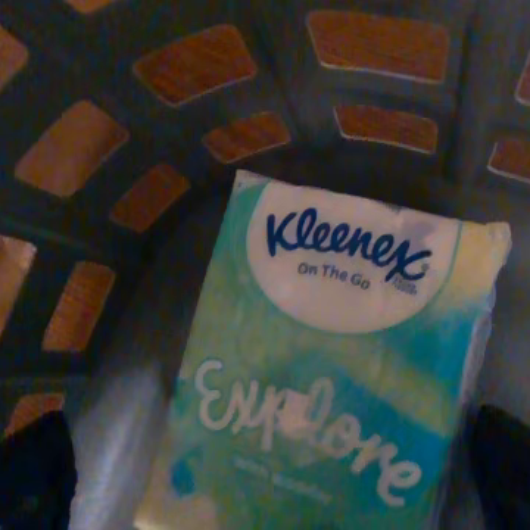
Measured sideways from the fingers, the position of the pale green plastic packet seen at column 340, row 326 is 0.012 metres to the right.
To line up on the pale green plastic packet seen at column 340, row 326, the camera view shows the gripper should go up.
